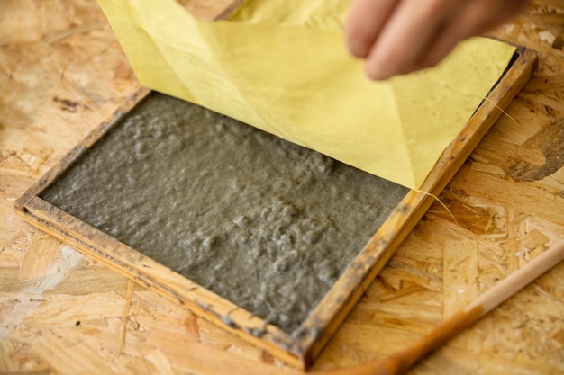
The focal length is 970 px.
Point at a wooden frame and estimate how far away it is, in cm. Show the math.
Pixel: (343, 286)
Edge pixels: (40, 228), (531, 74)
Size in pixels = √((531 - 40)² + (228 - 74)²) = 515 px
Actual size ≈ 28.0 cm
Distance = focal length × actual size / size in pixels = 970 × 28.0 / 515 = 52.7 cm
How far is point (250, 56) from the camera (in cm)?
53.7
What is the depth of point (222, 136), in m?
0.602
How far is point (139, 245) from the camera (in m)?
0.546
